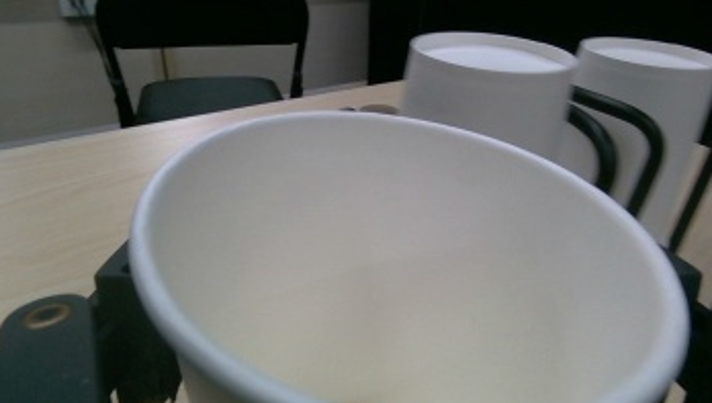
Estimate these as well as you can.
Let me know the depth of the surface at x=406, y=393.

Roughly 0.126 meters.

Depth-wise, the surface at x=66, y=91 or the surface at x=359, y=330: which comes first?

The surface at x=359, y=330 sits closer.

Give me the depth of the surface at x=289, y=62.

1.645 meters, roughly.

